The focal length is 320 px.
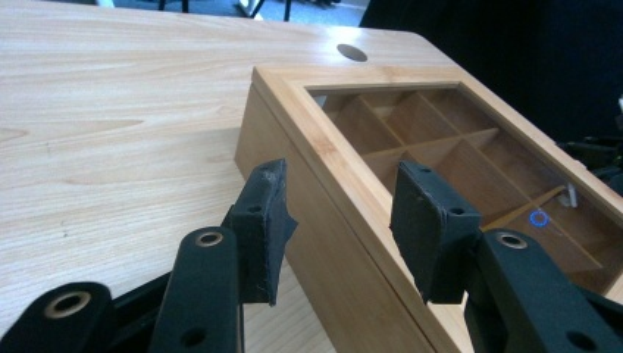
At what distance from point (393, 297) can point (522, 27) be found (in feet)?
4.667

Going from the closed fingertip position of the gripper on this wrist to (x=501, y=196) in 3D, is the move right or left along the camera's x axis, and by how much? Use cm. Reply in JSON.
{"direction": "right", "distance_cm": 13.1}

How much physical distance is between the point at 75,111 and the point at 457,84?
12.97 inches

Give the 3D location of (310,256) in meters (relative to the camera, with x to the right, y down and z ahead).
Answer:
(0.000, 0.048, 0.190)

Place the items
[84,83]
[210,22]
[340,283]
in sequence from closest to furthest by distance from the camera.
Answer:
[340,283]
[84,83]
[210,22]

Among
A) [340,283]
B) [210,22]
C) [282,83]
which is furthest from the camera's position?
[210,22]

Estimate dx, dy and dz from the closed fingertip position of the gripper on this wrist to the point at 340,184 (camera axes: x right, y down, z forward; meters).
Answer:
(0.004, -0.002, 0.044)

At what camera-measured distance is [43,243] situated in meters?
0.174

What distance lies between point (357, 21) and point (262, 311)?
2.505m

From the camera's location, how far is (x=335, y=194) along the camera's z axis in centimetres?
16.1

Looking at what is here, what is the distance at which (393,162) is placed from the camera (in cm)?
21.8

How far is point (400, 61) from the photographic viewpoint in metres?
0.527

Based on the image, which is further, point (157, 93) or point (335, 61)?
point (335, 61)

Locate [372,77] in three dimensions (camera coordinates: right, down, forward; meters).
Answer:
(0.050, -0.080, 0.256)

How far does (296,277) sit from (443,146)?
14.5 centimetres

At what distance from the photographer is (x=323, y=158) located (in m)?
0.166

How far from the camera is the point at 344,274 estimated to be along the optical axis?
0.540ft

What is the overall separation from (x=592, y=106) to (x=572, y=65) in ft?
0.511

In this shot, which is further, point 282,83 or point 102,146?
point 102,146

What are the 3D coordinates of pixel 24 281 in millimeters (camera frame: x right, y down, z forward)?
(-145, 54, 160)

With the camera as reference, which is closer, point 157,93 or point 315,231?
point 315,231

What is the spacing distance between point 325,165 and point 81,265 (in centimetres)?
14.4

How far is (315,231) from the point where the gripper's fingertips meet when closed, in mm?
74

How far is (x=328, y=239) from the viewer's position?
0.172 meters

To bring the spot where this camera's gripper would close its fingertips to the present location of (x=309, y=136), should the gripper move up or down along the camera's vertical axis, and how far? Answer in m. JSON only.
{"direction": "up", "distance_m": 0.029}

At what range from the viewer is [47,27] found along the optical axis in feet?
0.976

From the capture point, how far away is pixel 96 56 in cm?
29.2
